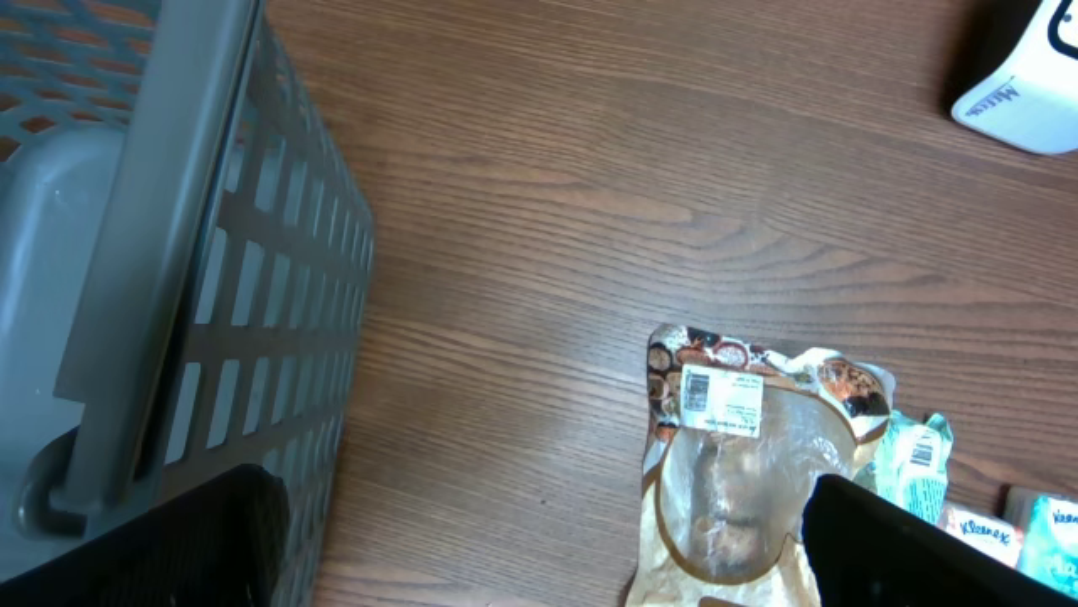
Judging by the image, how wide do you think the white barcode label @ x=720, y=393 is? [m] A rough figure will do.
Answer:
About 0.05 metres.
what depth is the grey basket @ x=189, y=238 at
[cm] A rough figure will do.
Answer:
Roughly 10 centimetres.
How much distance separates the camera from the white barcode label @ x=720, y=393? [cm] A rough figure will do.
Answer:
34 centimetres, roughly.
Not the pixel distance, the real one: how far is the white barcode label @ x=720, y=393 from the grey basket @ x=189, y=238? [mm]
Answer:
About 306 millimetres, straight-line.
